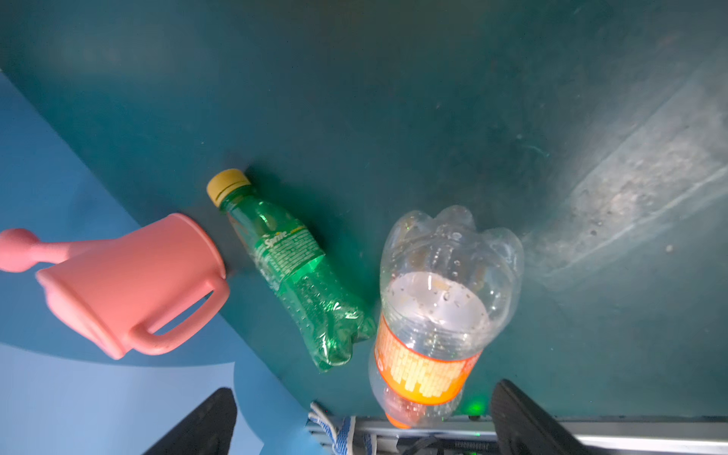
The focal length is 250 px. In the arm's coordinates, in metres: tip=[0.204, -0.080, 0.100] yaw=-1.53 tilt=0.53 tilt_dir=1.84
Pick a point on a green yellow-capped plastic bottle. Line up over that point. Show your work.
Green yellow-capped plastic bottle: pixel (295, 271)
Spot straight below the gripper: (392, 326)
Offset right in the picture ≈ -0.072 m
Offset up in the picture ≈ -0.008 m, after correcting for the viewing angle (in raw pixels, the point is above the landing spot)
Picture right, in the arm's axes = (cos(yaw), sin(yaw)) = (cos(-1.53), sin(-1.53)) = (0.041, -0.999)
Picture up, in the arm's axes = (-sin(yaw), cos(yaw)) = (0.999, 0.041)
Move = offset right × picture right + offset up × picture up = -0.072 × (0.041, -0.999) + (-0.008) × (0.999, 0.041) = (-0.011, 0.072) m
Target = tip + move = (0.204, -0.080) + (-0.011, 0.072) = (0.193, -0.008) m
Length of the move = √((-0.011)² + 0.072²) = 0.073 m
Already lined up (within 0.02 m)? 0.073 ≥ 0.02, so no
